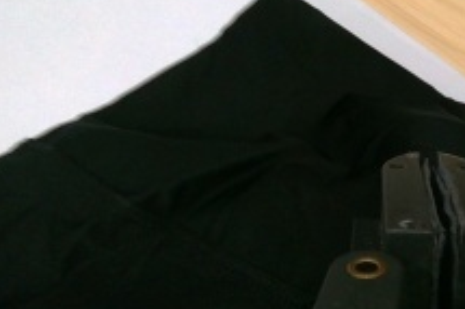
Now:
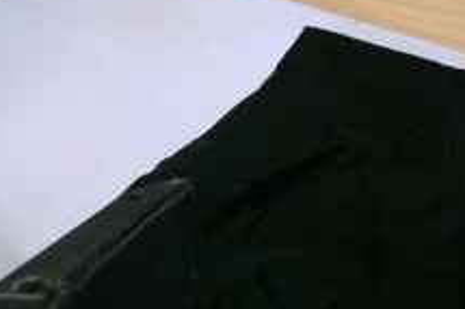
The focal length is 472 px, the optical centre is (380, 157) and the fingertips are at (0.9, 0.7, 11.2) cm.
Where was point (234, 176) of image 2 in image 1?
[119, 184]
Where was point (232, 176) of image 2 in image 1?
[116, 184]
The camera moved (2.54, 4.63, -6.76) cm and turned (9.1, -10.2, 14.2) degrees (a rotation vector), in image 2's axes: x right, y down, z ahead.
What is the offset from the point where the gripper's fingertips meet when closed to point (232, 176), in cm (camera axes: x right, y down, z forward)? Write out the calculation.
Same point in image 1: (116, 184)
Lens distortion: small
With the camera's turn undone = (116, 184) rotated by (-9.1, 10.2, -14.2) degrees = (233, 307)
Disparity in y = 307 - 176 = 131 px
Pixels from centre = 307 - 157 = 150 px
Depth = (focal length · move down - pixels from centre · move ahead) / disparity = (472 · 4.63 - 150 · (-6.76)) / 131 = (2185.36 - (-1014)) / 131 = 3199.36 / 131 = 24.4 cm
Right of the camera = (x - centre x) · depth / focal length = (232 - 380) · 24.4 / 472 = -7.7 cm
Down from the camera = (y - centre y) · depth / focal length = (176 - 157) · 24.4 / 472 = 1.0 cm
From the fingertips = (right, down, depth) - fingertips = (-7.7, 1.0, 24.4) - (0.9, 0.7, 11.2) = (-8.6, 0.3, 13.2) cm
Between the fingers? no
